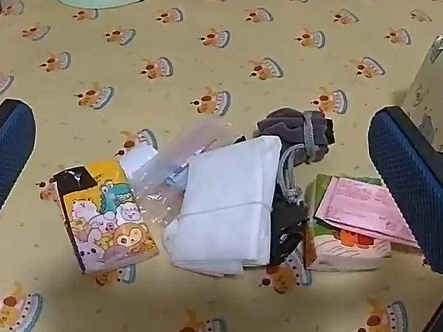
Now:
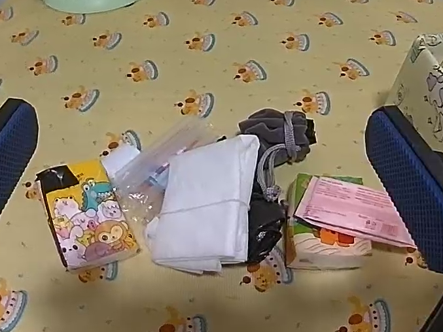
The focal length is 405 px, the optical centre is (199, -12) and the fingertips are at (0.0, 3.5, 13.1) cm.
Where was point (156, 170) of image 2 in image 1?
[173, 171]
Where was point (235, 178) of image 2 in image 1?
[257, 179]
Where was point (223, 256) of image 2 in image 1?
[245, 259]
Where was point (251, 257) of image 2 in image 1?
[273, 260]
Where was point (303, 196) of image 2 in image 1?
[323, 197]
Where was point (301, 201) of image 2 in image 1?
[322, 202]
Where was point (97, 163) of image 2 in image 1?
[114, 163]
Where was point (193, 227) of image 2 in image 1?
[213, 229]
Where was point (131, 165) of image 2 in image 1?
[149, 165]
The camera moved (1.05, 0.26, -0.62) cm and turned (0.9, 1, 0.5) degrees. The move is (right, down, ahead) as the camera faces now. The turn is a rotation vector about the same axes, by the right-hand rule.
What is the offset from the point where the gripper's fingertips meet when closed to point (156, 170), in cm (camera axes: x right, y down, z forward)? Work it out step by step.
In image 1: (173, 171)
Lens distortion: too large to triangulate
Depth ~ 28.2 cm
Right of the camera ~ -3.3 cm
Down from the camera ~ 13.8 cm
From the fingertips = (right, down, depth) - fingertips = (-3.3, 13.8, 28.2) - (0.0, 3.5, 13.1) = (-3.3, 10.3, 15.1) cm
Between the fingers? no
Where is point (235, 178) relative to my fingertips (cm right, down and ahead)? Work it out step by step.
In image 1: (257, 179)
Lens distortion: too large to triangulate
Depth ~ 23.4 cm
Right of the camera ~ 2.3 cm
Down from the camera ~ 11.9 cm
From the fingertips = (right, down, depth) - fingertips = (2.3, 11.9, 23.4) - (0.0, 3.5, 13.1) = (2.3, 8.4, 10.3) cm
Between the fingers? no
